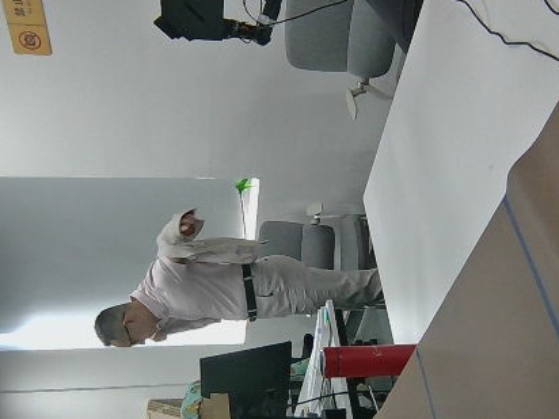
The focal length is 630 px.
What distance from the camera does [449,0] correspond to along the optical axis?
48.01 inches

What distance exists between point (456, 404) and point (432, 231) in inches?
17.68

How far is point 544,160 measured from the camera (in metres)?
0.689

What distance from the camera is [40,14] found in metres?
2.677

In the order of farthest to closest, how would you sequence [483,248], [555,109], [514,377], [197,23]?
[197,23] > [483,248] > [514,377] > [555,109]

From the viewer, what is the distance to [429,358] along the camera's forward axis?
1.027 m

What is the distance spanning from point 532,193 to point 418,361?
0.463 metres

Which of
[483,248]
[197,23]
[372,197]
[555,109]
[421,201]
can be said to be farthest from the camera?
[372,197]

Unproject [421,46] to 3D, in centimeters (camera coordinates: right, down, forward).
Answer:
(30.7, -35.1, 136.5)

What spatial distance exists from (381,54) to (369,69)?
3.09 inches

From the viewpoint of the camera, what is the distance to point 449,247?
1.203 metres

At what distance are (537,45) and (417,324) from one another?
2.229 ft

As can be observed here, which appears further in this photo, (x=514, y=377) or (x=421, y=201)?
(x=421, y=201)

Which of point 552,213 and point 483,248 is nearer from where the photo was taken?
point 552,213

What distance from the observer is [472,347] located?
0.865 meters

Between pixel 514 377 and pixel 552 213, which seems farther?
pixel 514 377

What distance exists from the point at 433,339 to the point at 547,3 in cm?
53.5

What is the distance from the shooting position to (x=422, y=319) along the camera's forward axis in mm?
1341

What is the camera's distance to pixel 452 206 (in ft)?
3.908

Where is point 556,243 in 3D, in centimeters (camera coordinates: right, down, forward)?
(30.0, 3.7, 66.6)

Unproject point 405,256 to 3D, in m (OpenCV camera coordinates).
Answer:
(0.295, 0.112, 1.460)

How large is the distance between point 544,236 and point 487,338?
19.8 centimetres

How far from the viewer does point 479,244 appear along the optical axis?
2.793ft
